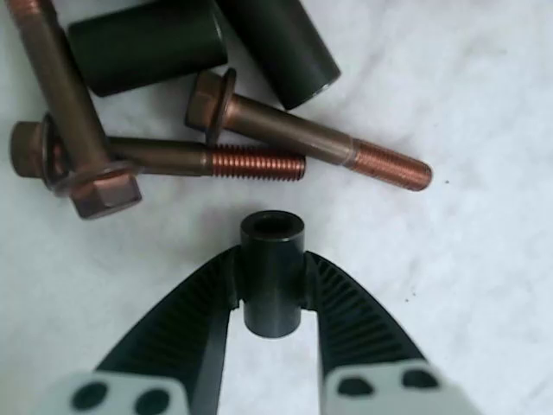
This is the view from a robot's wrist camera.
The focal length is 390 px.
If I'm looking through this camera, how far away is point (349, 188)?
A. 30 centimetres
B. 19 centimetres
C. 12 centimetres
=> C
How far from the camera would you say the sleeve at (272, 272) is?
A. 21 centimetres
B. 11 centimetres
=> B
Find the distance between point (511, 27) and the camera.
A. 18 centimetres
B. 12 centimetres
=> B
What is the depth value of point (270, 73)?
A. 7 centimetres
B. 10 centimetres
=> B
